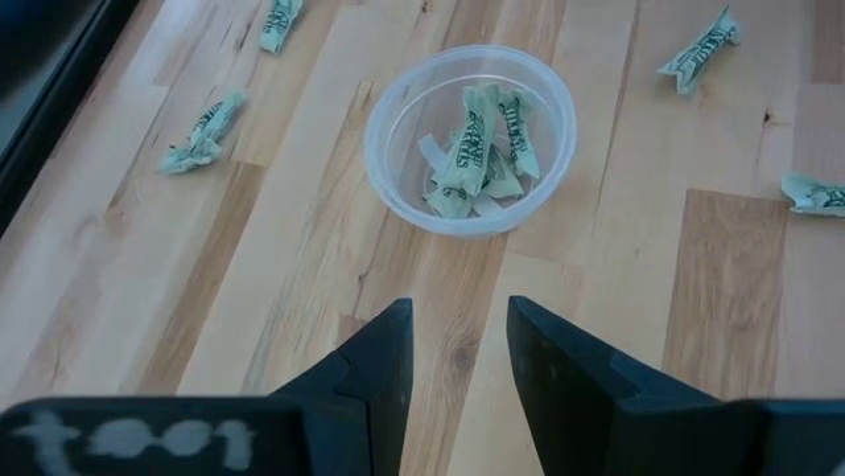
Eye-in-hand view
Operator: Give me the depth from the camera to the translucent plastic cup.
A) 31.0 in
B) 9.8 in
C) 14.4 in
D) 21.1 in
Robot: B)
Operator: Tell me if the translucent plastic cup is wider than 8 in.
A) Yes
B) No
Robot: B)
